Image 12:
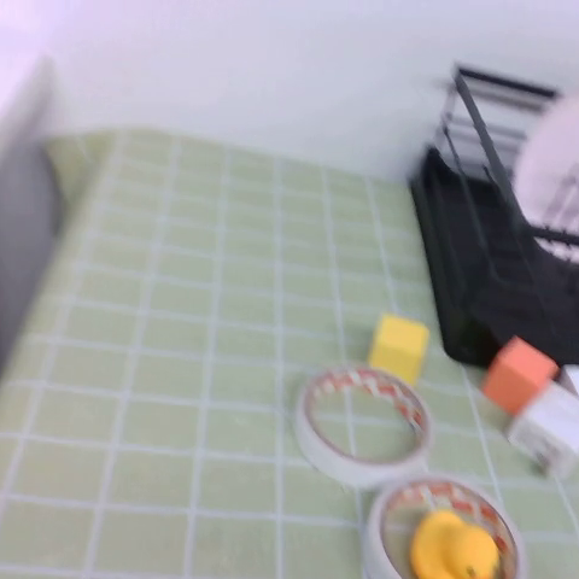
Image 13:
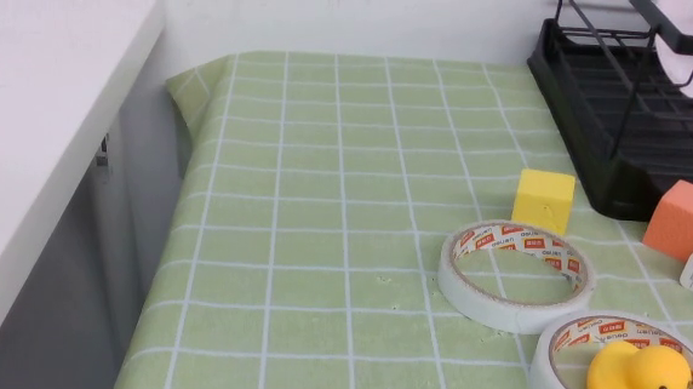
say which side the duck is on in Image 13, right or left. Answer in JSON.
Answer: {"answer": "right"}
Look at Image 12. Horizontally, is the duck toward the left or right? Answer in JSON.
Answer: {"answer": "right"}
